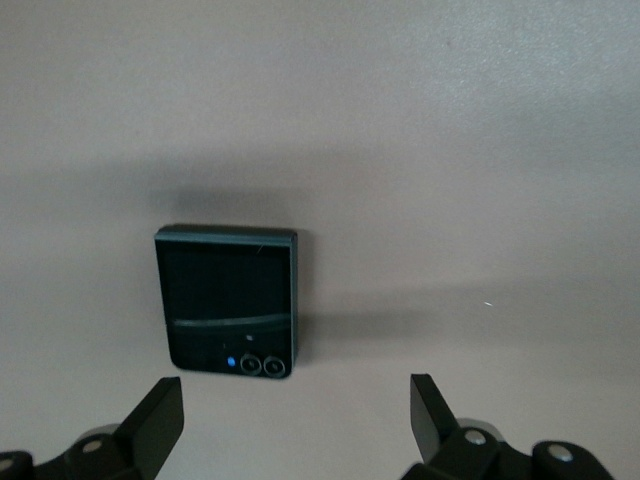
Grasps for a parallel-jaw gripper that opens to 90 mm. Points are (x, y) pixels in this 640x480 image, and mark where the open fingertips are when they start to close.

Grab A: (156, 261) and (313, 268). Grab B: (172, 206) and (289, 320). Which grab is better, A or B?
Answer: A

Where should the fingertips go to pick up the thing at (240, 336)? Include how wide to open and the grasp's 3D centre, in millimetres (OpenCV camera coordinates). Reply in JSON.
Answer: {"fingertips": [[156, 293], [317, 303]], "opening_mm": 90, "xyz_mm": [-48, 31, 210]}

